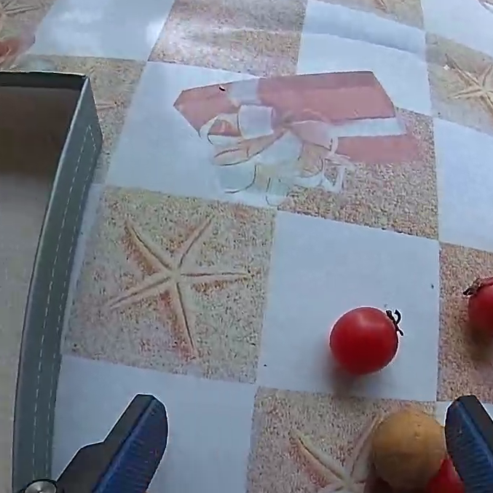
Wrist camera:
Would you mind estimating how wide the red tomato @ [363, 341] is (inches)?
0.9 in
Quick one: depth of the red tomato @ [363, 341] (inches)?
5.5 in
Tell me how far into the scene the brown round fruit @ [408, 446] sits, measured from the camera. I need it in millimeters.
129 mm
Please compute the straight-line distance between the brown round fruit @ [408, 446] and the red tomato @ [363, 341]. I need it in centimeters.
3.6 cm
